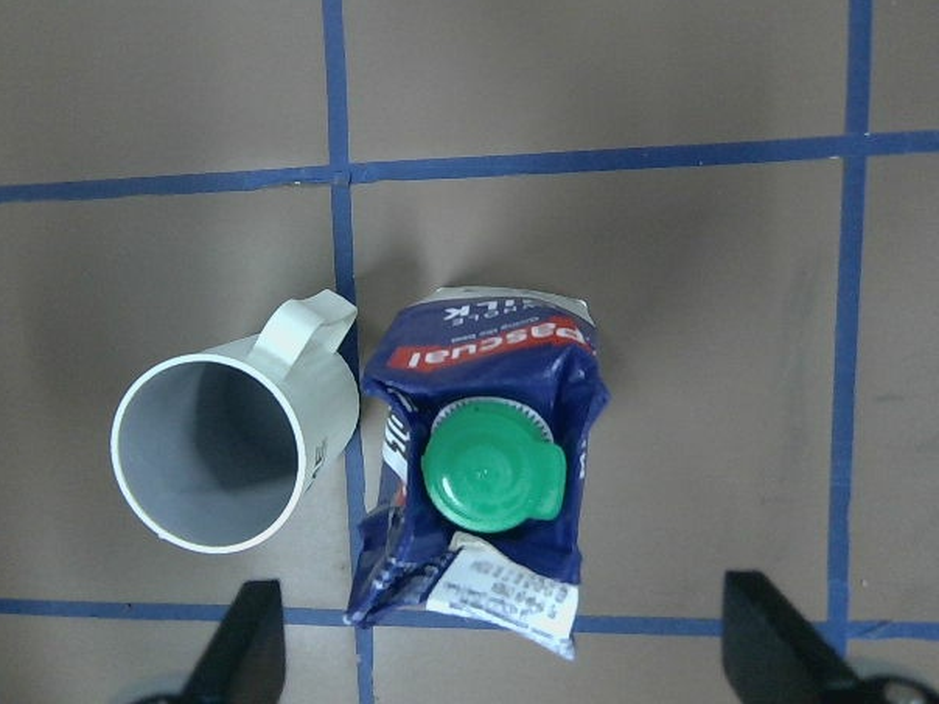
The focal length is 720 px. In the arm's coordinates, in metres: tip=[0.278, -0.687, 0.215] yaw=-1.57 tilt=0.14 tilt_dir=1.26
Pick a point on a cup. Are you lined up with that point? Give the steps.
Cup: at (215, 449)
Going straight down, the gripper lands at: (503, 554)
Gap right in the image: about -0.153 m
Gap up in the image: about -0.013 m, after correcting for the viewing angle (in raw pixels, the point is above the landing spot)
Image right, in the arm's axes = (cos(yaw), sin(yaw)) = (cos(-1.57), sin(-1.57)) = (0.001, -1.000)
Image up, in the arm's axes = (-sin(yaw), cos(yaw)) = (1.000, 0.001)
Move = gap right * image right + gap up * image up = -0.153 * (0.001, -1.000) + (-0.013) * (1.000, 0.001) = (-0.013, 0.153) m
Target = tip + move = (0.278, -0.687) + (-0.013, 0.153) = (0.265, -0.534) m
Distance to move = sqrt((-0.013)^2 + 0.153^2) = 0.154 m
Lined up (within 0.02 m)? 0.154 >= 0.02, so no
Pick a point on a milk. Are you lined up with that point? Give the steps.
Milk: at (479, 471)
Going straight down, the gripper lands at: (503, 554)
Gap right in the image: about -0.005 m
Gap up in the image: about 0.023 m
Image right, in the arm's axes = (cos(yaw), sin(yaw)) = (cos(-1.57), sin(-1.57)) = (0.001, -1.000)
Image up, in the arm's axes = (-sin(yaw), cos(yaw)) = (1.000, 0.001)
Move = gap right * image right + gap up * image up = -0.005 * (0.001, -1.000) + 0.023 * (1.000, 0.001) = (0.023, 0.005) m
Target = tip + move = (0.278, -0.687) + (0.023, 0.005) = (0.301, -0.682) m
Distance to move = sqrt(0.023^2 + 0.005^2) = 0.024 m
Lined up (within 0.02 m)? 0.024 >= 0.02, so no
